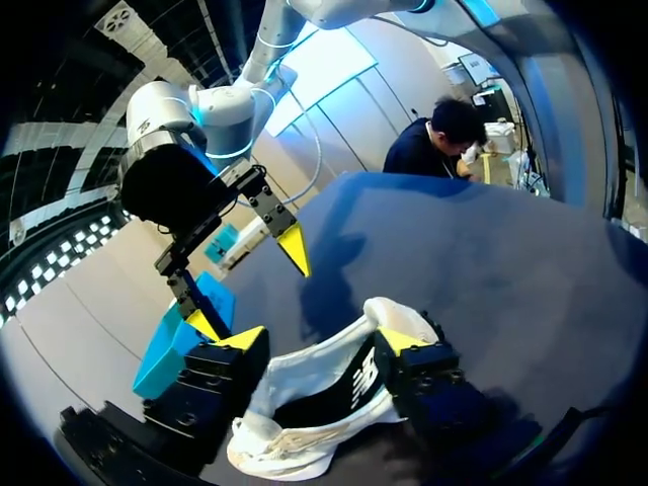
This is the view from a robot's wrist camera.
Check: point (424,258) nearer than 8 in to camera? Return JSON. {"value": false}
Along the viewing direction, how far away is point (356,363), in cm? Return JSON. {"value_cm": 17.3}
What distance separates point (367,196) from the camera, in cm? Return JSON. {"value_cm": 59.1}
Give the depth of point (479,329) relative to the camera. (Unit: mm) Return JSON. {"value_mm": 168}
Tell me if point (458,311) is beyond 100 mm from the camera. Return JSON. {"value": true}
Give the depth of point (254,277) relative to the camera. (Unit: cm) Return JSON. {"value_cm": 68.8}
